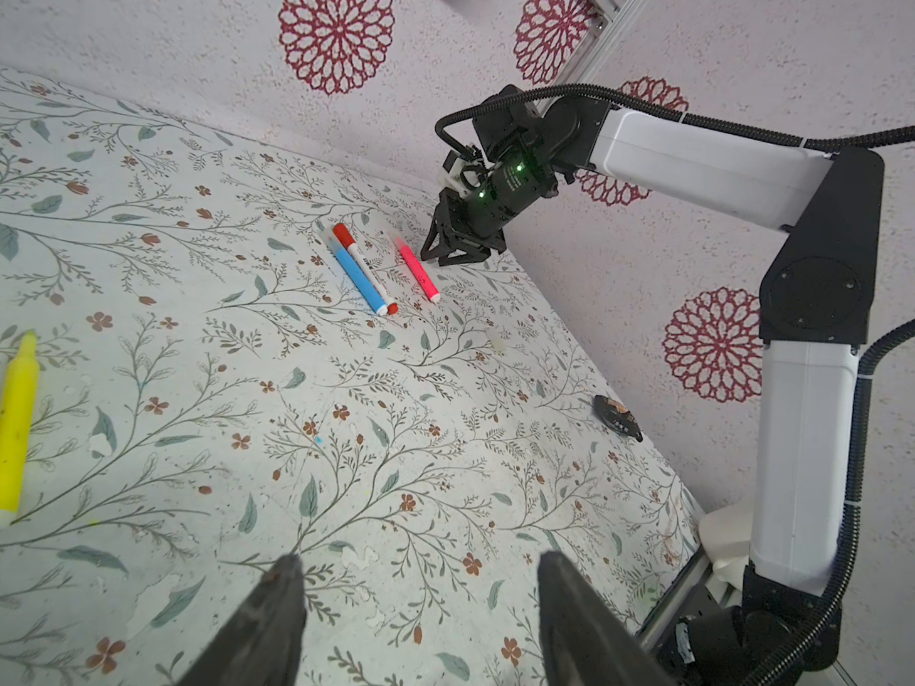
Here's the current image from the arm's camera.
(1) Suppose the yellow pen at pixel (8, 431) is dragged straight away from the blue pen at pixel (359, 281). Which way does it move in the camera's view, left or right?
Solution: left
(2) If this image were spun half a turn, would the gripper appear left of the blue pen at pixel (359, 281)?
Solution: yes
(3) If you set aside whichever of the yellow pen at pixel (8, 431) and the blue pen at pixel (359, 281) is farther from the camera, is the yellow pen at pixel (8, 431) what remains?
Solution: yes
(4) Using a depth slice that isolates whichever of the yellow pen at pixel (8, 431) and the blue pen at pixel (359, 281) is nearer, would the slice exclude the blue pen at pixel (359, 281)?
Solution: yes
